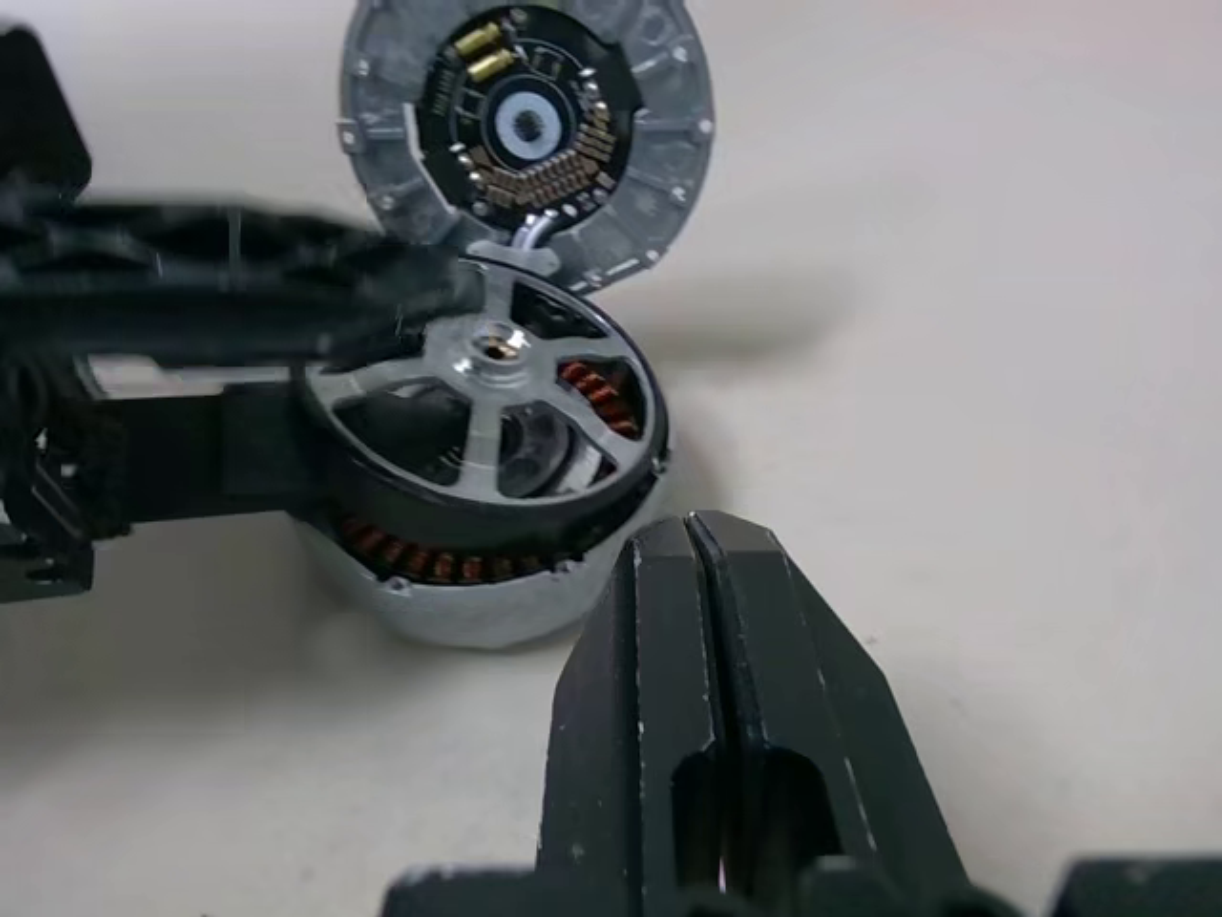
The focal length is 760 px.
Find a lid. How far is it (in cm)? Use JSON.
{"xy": [524, 125], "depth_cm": 18.4}
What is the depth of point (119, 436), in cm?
13.8
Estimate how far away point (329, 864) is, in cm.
14.2
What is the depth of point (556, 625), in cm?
16.4
